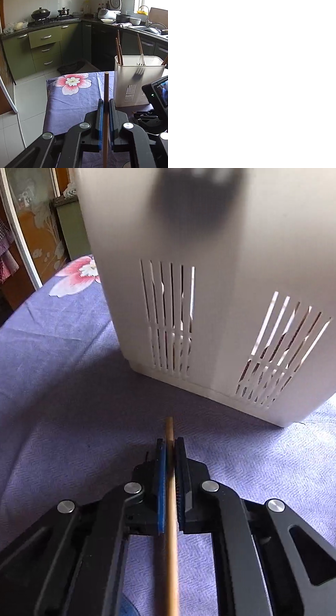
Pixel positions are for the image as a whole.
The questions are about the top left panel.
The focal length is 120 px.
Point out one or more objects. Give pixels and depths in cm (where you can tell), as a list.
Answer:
- pale wooden chopstick (106, 86)
- white-handled fork (141, 58): 31.4 cm

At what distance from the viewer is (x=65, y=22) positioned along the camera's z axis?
5.312ft

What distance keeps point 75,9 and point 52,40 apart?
105.9 cm

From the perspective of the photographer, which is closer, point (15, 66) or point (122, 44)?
point (122, 44)

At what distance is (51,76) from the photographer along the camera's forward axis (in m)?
1.906

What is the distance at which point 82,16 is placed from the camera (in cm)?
206.1

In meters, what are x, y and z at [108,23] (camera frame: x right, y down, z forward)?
(0.287, -0.760, 1.330)

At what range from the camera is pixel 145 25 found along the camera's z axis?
1.235 metres

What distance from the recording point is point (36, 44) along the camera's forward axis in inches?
59.36

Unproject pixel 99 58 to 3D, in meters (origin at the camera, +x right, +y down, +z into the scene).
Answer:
(0.224, -0.376, 1.718)

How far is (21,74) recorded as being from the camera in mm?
1733

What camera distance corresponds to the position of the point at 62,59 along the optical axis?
6.466 feet

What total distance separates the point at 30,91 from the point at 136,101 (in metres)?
1.603

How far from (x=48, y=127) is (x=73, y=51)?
1792 millimetres

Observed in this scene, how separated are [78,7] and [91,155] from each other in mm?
2546

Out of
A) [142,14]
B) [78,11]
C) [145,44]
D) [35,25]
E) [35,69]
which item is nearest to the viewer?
[145,44]

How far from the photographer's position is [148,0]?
4.097 ft
